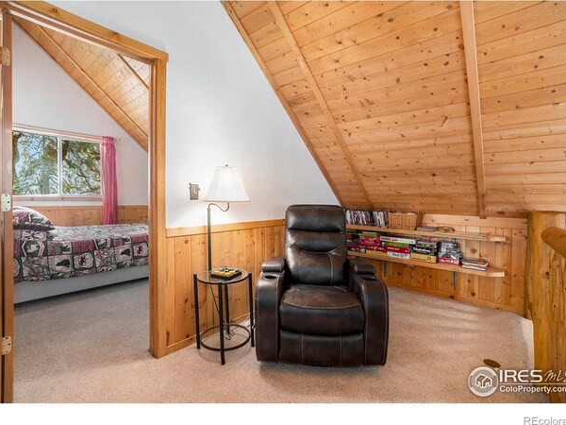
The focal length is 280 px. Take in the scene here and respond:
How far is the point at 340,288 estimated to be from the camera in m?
2.20

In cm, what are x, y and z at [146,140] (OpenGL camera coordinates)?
(-255, 135, -531)

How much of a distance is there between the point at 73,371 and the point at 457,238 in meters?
3.64

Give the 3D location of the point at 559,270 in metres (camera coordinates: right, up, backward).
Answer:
(1.44, -0.30, -1.48)

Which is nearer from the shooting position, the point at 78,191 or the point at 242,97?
the point at 242,97

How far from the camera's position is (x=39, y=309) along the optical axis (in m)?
2.81

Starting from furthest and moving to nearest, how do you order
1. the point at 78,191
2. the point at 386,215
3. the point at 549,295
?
the point at 78,191
the point at 386,215
the point at 549,295

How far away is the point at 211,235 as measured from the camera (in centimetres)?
242

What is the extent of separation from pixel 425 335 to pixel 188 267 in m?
2.04

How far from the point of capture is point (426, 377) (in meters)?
1.81

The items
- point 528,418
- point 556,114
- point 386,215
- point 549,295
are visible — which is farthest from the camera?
point 386,215

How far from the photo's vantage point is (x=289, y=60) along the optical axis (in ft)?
8.50

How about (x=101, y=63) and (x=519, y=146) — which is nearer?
(x=519, y=146)

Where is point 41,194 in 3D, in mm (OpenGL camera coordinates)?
(-3820, 290, -4495)

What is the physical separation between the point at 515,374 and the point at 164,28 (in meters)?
3.37

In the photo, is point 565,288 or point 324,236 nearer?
point 565,288

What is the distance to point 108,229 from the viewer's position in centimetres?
416

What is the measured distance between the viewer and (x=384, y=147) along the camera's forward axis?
2783mm

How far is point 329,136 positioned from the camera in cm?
301

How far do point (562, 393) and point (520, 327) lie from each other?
134 cm

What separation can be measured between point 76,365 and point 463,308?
11.3 ft

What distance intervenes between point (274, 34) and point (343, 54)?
2.15 feet

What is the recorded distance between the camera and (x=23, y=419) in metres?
1.35
